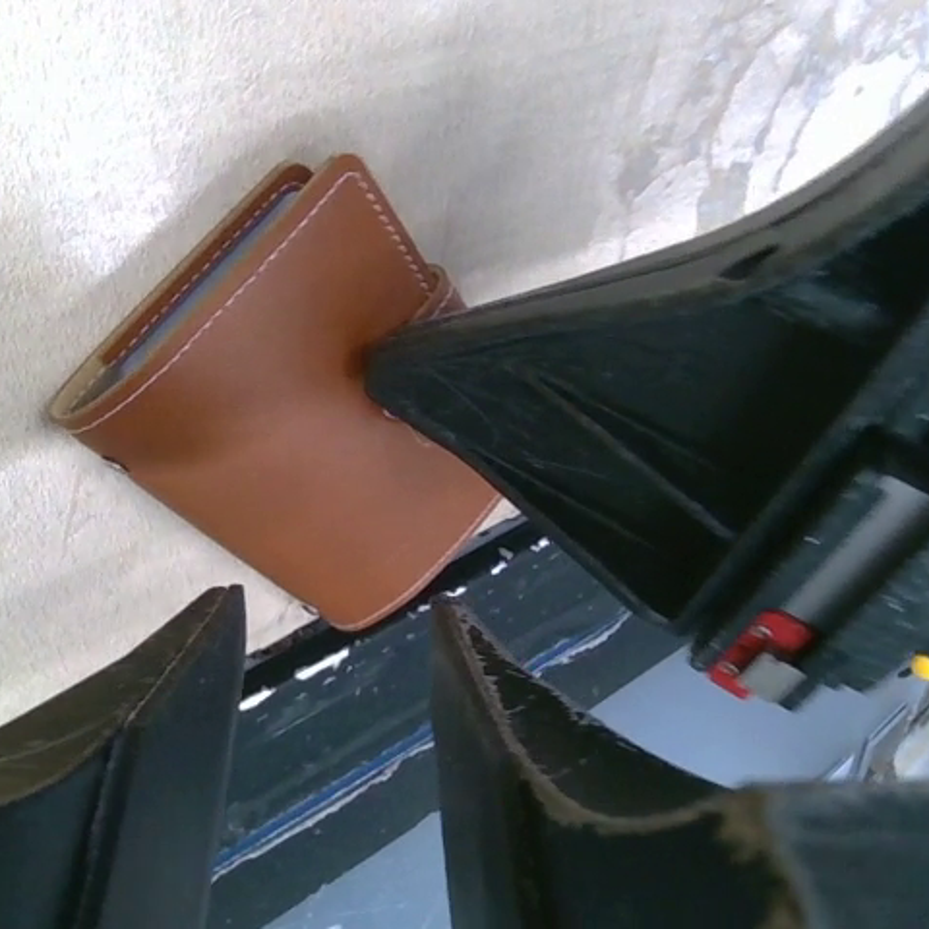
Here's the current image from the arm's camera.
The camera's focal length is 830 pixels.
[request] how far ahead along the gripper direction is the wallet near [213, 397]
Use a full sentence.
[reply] To be level with the wallet near [213, 397], the gripper must still advance 4.2cm.
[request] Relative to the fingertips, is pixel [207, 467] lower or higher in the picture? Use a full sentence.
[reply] Pixel [207, 467] is higher in the picture.
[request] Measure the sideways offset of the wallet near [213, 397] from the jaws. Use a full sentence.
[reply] The horizontal offset in the image from the tool tip to the wallet near [213, 397] is 2.5cm to the left.
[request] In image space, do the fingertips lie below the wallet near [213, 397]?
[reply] Yes.
